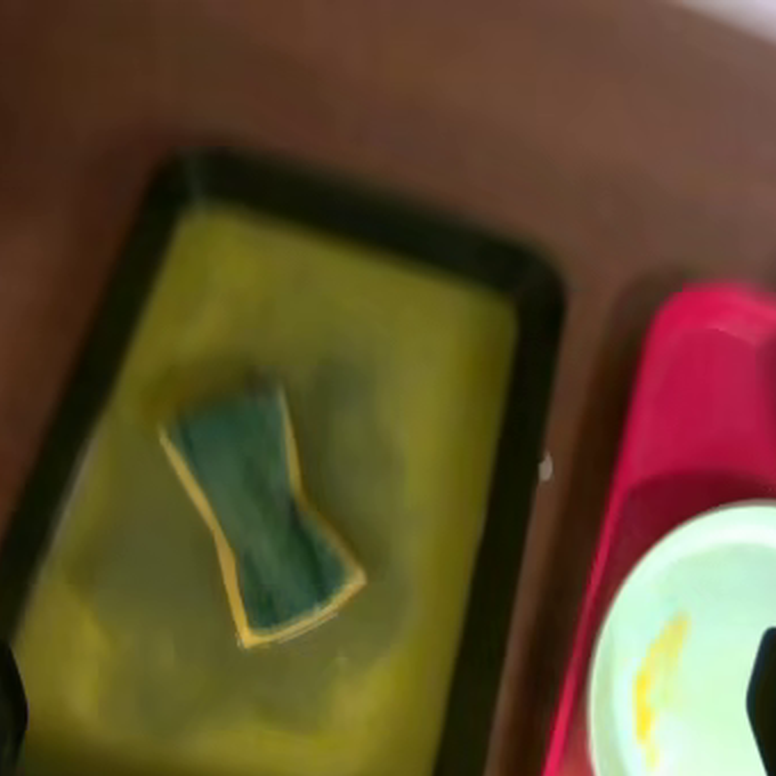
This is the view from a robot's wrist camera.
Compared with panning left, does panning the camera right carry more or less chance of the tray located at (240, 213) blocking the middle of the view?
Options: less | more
less
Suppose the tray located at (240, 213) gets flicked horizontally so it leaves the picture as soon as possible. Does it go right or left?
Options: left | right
left
